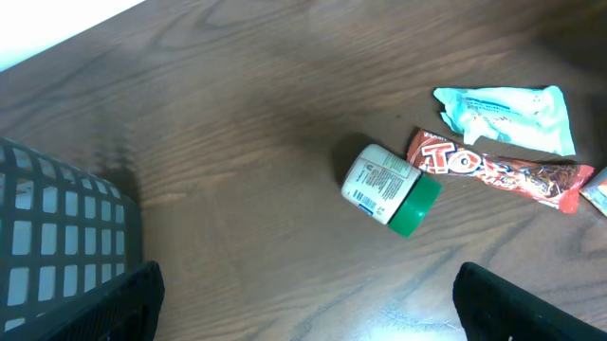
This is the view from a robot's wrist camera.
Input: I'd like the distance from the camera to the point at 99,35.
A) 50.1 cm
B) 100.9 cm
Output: A
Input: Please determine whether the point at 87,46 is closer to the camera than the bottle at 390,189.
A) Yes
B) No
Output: B
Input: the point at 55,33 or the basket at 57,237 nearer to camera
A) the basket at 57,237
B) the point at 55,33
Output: A
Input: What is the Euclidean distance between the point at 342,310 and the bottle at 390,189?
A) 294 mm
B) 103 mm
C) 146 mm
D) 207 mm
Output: C
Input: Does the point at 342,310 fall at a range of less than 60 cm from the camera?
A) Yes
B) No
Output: A
